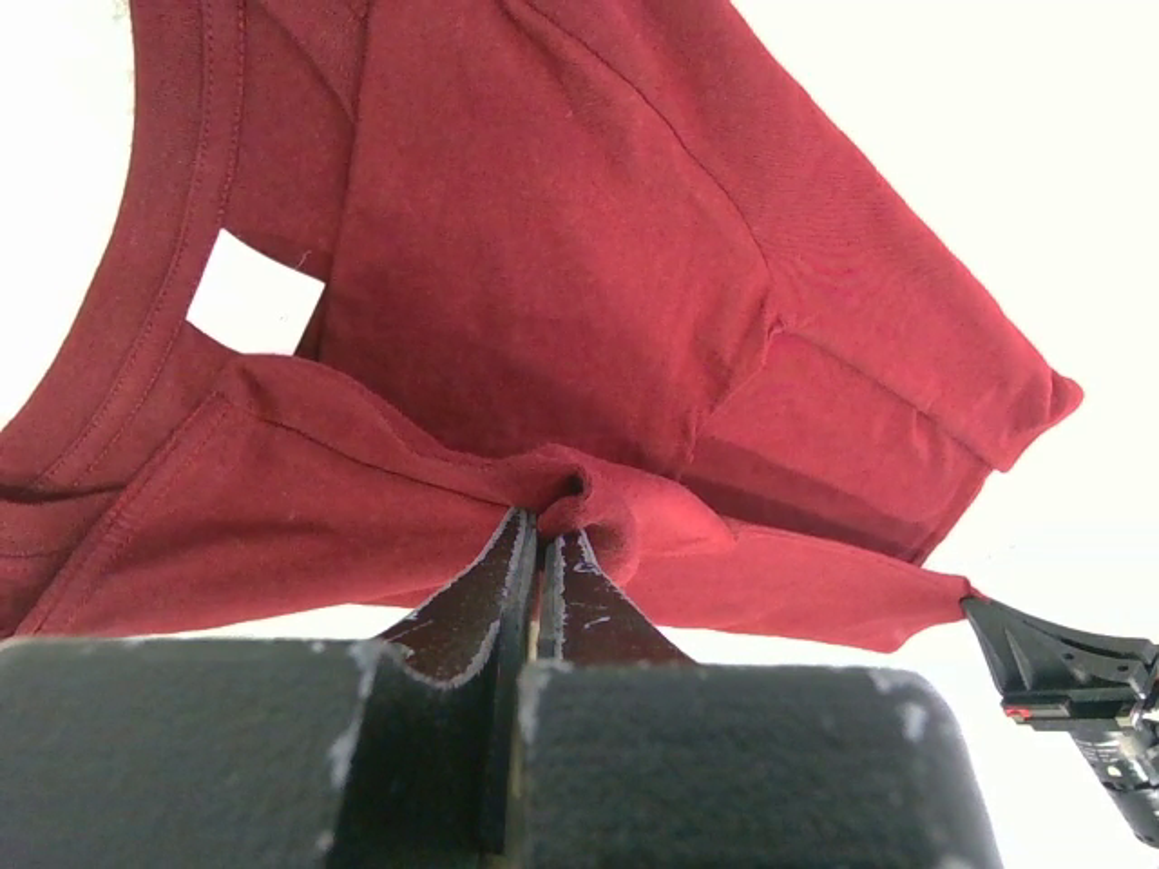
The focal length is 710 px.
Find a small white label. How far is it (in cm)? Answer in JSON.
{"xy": [256, 306], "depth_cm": 21.6}
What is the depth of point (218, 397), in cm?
22.1
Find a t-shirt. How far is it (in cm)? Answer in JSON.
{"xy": [634, 306], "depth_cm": 29.3}
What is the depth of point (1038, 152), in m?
0.393
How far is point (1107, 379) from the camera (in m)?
0.621
